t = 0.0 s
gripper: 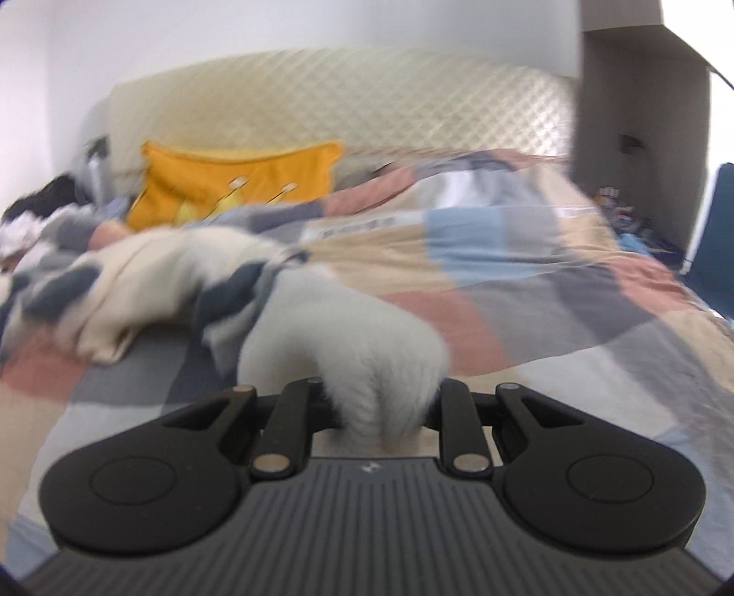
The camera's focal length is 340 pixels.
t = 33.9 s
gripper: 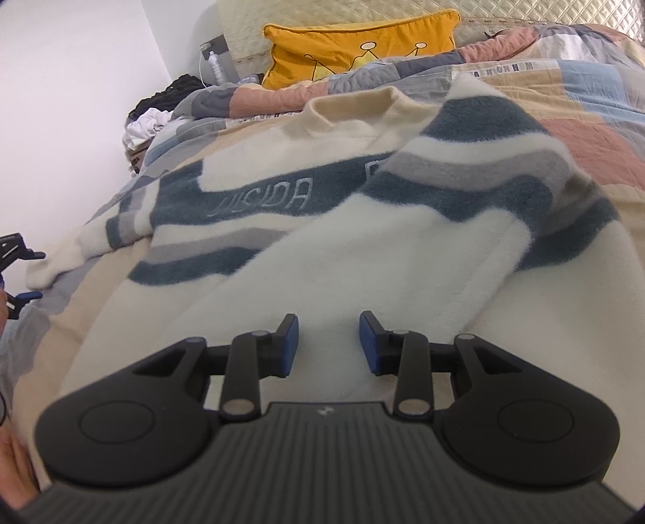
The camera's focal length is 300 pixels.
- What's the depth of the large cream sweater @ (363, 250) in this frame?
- 19.6 centimetres
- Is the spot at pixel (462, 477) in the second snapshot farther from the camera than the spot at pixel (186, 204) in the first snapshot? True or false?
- False
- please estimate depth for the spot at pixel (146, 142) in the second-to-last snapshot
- 91.7 centimetres
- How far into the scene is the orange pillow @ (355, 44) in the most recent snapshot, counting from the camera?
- 75.5 centimetres
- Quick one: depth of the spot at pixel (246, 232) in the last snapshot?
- 27.0 centimetres
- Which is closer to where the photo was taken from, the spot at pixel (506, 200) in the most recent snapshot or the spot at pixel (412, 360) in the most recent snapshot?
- The spot at pixel (412, 360) in the most recent snapshot
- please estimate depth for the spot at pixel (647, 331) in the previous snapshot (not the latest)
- 41.2 centimetres
